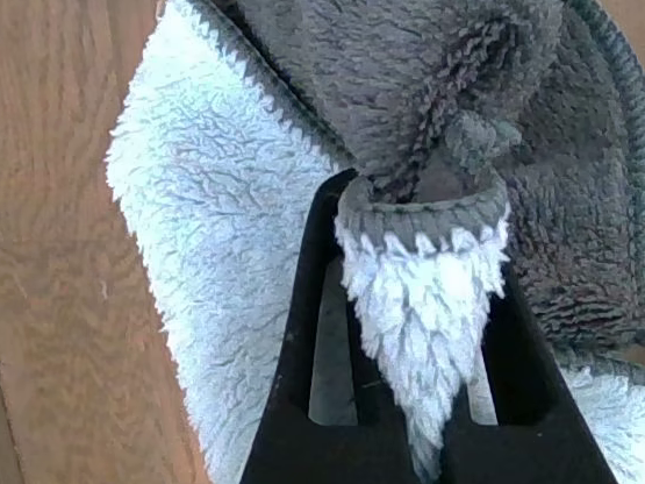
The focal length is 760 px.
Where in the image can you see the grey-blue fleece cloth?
(400, 35)

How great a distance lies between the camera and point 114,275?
1.671 feet

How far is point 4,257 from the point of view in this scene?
503 millimetres

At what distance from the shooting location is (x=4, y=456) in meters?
0.556

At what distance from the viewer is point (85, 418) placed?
0.561 meters

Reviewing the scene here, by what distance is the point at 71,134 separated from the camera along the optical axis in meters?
0.467

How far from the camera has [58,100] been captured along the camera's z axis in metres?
0.458

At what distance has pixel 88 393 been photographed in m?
0.551

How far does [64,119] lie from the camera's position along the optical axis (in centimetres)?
46.3

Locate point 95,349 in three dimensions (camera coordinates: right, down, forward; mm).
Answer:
(-159, 76, 535)
